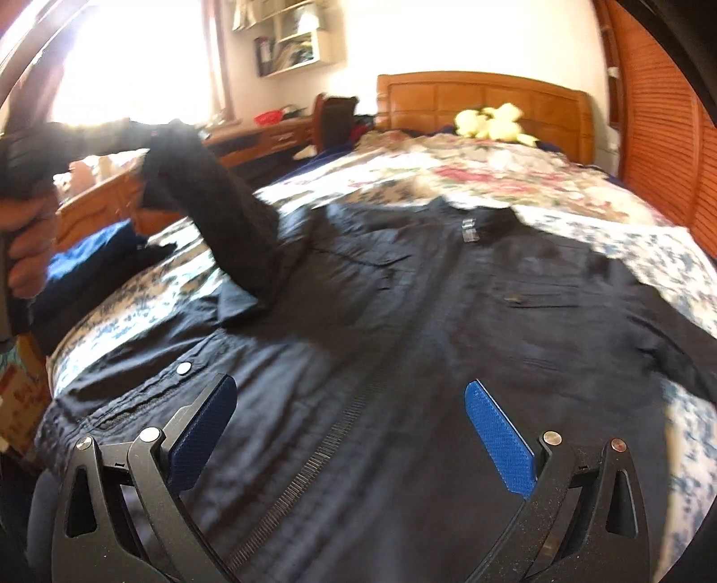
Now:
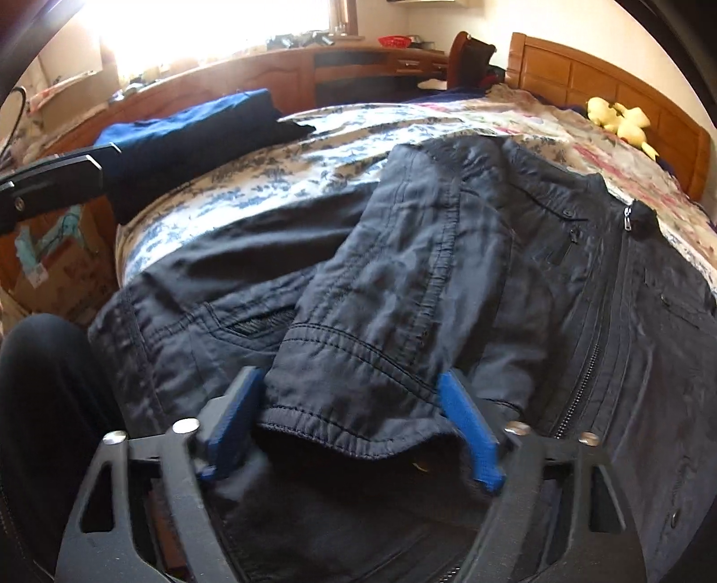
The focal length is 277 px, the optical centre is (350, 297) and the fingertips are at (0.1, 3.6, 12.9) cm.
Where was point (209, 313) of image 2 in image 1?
[89, 421]
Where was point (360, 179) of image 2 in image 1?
[199, 292]
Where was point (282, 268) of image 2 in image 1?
[126, 387]
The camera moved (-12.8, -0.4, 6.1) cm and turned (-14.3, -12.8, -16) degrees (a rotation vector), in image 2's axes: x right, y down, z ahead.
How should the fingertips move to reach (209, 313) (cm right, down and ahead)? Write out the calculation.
In image 1: (89, 421)
Lens distortion: too large to triangulate
Estimated depth ≈ 14.2 cm
Right of the camera ≈ -8.0 cm
Down from the camera ≈ 0.9 cm
Offset = (right, down, depth) − fingertips = (-8.0, 0.9, 14.2) − (0.1, 3.6, 12.9) = (-8.1, -2.7, 1.3) cm
Between the fingers? no
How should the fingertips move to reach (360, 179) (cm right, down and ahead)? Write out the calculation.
In image 1: (199, 292)
Lens distortion: too large to triangulate
Estimated depth ≈ 32.2 cm
Right of the camera ≈ 1.2 cm
Down from the camera ≈ -14.6 cm
Offset = (right, down, depth) − fingertips = (1.2, -14.6, 32.2) − (0.1, 3.6, 12.9) = (1.1, -18.2, 19.3) cm
Between the fingers? no
